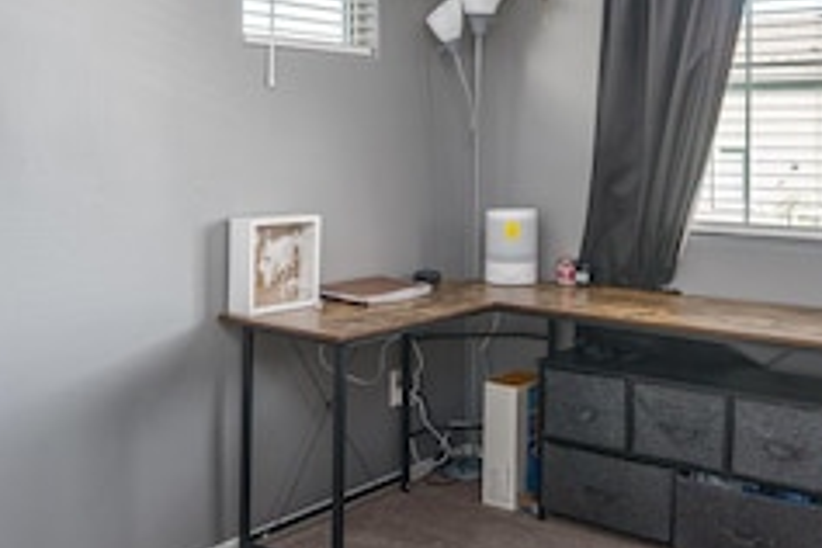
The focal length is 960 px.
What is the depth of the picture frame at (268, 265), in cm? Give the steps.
Edge pixels: (273, 215), (273, 313)
Real size ≈ 31.0 cm
Size in pixels = 313 - 215 = 98 px
Distance from the camera = focal length · real size / size in pixels = 960 · 31.0 / 98 = 303.7 cm
